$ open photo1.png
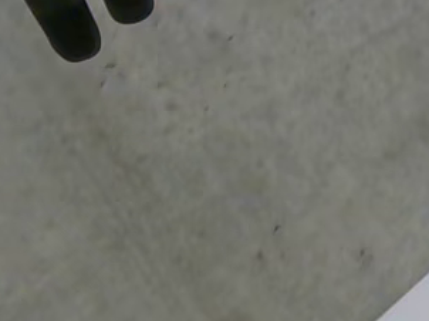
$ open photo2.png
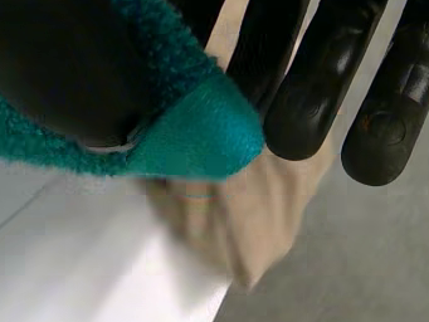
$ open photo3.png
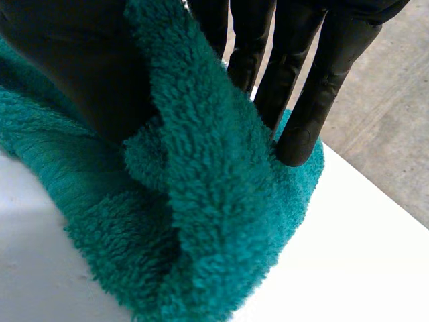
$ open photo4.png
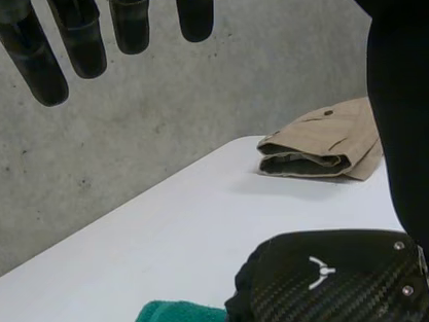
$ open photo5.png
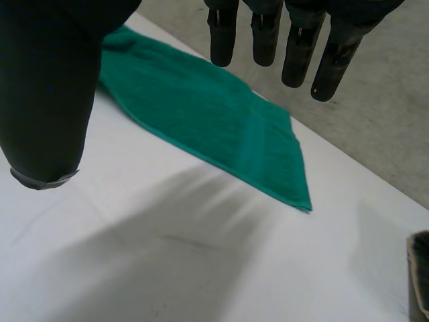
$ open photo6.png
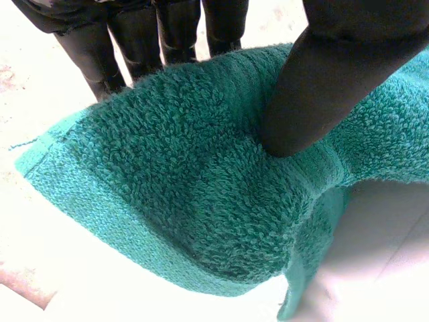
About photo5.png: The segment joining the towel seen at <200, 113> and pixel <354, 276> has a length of 10 in.
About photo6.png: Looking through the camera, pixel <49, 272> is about 24 in away.
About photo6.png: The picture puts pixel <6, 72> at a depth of 21 in.
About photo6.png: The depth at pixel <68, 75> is 23 in.
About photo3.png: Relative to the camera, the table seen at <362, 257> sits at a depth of 8 in.
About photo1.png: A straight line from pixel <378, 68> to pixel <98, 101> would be 14 in long.
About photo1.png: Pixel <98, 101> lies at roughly 25 in from the camera.
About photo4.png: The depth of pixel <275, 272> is 9 in.
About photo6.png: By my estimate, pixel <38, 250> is 23 in from the camera.
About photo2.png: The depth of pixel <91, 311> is 9 in.
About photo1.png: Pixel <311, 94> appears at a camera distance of 28 in.
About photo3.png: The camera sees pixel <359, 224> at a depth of 10 in.
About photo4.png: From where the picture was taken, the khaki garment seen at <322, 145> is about 25 in away.
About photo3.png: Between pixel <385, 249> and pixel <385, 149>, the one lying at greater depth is pixel <385, 149>.
